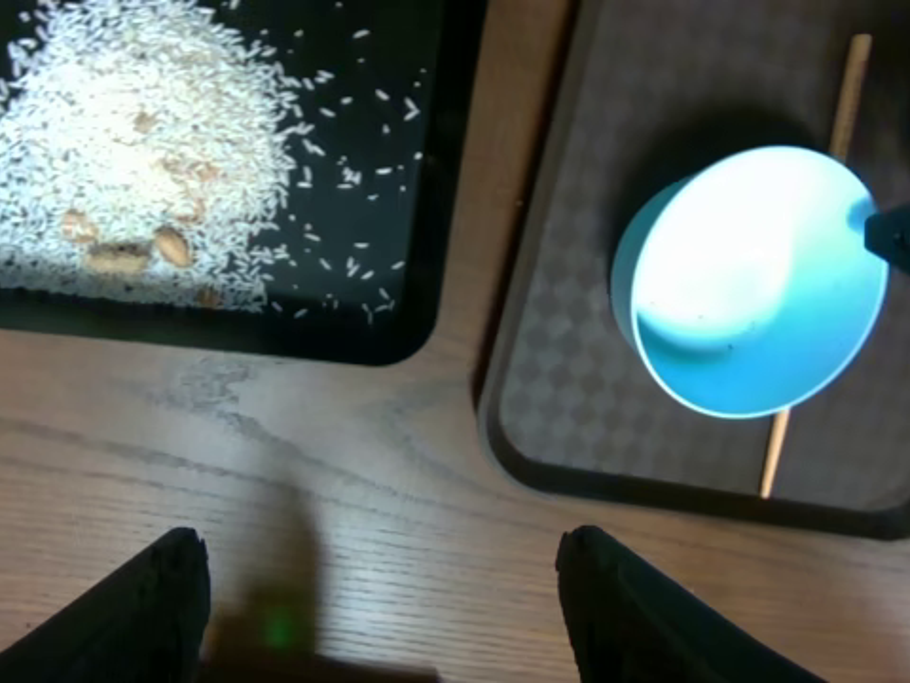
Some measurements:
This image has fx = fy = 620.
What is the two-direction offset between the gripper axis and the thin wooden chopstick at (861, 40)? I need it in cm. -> Right: 23.2 centimeters; up: 7.4 centimeters.
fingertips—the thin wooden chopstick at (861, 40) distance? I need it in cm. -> 35.4 centimeters.
